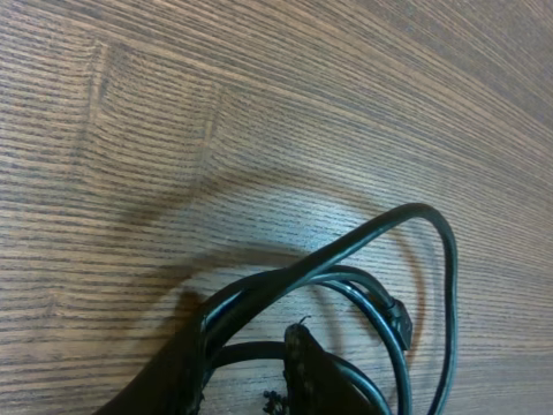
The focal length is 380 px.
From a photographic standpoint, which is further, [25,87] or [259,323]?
[259,323]

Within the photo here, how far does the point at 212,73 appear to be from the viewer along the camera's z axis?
0.122m

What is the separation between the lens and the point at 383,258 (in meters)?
0.177

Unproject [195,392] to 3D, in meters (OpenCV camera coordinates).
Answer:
(-0.018, 0.041, 0.081)

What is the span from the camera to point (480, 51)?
0.203 m

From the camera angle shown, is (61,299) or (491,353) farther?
(491,353)

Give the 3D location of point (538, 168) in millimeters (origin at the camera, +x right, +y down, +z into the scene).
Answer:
(169, -25, 252)

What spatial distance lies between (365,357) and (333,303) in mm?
38

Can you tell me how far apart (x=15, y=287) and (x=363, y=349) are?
0.144 metres

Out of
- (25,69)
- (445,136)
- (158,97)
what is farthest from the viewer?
(445,136)

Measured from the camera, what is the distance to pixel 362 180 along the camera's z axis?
165 millimetres

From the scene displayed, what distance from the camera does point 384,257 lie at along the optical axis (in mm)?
178

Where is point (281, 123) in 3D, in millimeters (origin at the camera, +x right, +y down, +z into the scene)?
(2, -31, 139)

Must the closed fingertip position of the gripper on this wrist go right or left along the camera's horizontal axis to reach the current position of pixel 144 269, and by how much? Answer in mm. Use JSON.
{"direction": "left", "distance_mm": 34}

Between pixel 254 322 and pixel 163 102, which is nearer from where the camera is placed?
pixel 163 102

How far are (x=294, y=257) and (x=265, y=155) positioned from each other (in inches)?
1.66

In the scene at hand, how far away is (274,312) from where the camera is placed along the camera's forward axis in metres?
0.145

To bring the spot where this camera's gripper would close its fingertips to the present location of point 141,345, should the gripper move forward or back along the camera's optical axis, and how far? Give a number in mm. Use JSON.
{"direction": "forward", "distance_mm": 22}

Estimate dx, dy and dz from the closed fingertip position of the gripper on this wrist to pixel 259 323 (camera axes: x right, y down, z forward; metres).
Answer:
(0.001, 0.010, 0.047)

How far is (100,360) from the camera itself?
111mm

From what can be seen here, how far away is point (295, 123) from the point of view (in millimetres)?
142

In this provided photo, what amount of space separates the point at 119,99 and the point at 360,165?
100mm

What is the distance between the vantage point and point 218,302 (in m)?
0.120

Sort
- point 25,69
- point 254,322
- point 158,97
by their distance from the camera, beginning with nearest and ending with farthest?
1. point 25,69
2. point 158,97
3. point 254,322

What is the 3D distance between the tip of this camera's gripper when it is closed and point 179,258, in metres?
0.040

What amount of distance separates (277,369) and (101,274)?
80mm
